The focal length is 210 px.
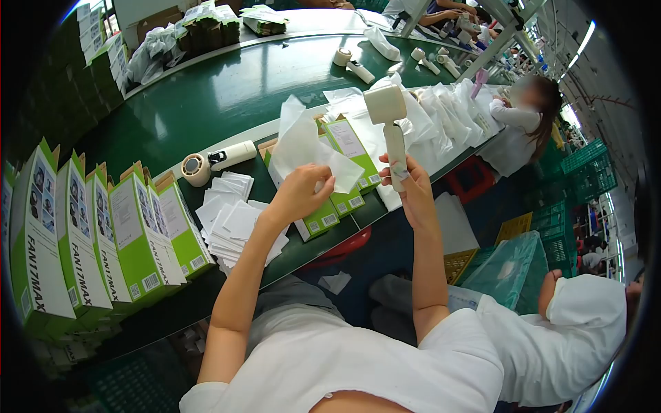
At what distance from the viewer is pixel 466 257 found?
100.5 centimetres

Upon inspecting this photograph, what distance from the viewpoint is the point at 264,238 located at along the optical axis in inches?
11.89

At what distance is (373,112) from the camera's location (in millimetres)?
275

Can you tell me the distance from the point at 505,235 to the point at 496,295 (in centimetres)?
135.1

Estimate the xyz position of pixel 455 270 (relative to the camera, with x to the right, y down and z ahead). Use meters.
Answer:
(0.782, 0.360, 1.113)

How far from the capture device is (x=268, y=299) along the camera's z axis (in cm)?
49.3

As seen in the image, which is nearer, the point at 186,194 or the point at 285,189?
the point at 285,189

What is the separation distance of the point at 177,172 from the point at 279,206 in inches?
11.20

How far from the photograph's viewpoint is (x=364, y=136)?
20.42 inches

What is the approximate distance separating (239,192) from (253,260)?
0.515ft

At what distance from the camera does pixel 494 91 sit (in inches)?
38.57

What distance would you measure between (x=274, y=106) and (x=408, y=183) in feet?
1.308

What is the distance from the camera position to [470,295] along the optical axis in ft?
1.677

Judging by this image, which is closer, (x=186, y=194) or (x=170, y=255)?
(x=170, y=255)

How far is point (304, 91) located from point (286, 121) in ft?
0.685

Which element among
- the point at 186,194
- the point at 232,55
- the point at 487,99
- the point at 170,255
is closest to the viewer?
the point at 170,255

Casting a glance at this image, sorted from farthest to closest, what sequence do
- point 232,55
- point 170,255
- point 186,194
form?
1. point 232,55
2. point 186,194
3. point 170,255

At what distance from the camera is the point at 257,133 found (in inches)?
17.95

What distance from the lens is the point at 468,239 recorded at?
1496 mm

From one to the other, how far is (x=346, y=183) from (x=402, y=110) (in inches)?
6.62

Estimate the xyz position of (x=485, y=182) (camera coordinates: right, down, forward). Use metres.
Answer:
(1.065, -0.202, 1.142)

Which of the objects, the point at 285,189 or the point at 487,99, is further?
the point at 487,99

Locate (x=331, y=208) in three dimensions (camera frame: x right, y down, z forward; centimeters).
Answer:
(0.6, -0.7, 39.0)
